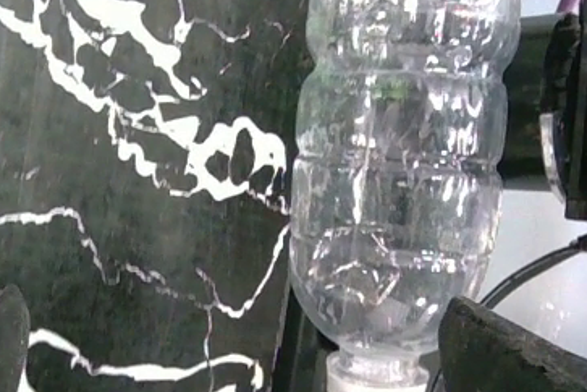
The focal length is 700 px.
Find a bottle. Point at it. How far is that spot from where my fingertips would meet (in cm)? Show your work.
Where the fingertips would meet: pixel (228, 314), depth ≈ 14.9 cm
Bottle: pixel (414, 15), depth ≈ 18.1 cm
Ahead = object depth − fingertip depth = 18.1 − 14.9 = 3.2 cm
Right of the fingertips ≈ 4.8 cm
Down from the fingertips ≈ -7.3 cm
Straight-line distance = √(ahead² + right² + down²) = √(3.2² + 4.8² + (-7.3)²) = 9.3 cm
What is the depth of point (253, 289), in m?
0.221
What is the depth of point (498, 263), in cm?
37.6
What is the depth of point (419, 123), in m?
0.183
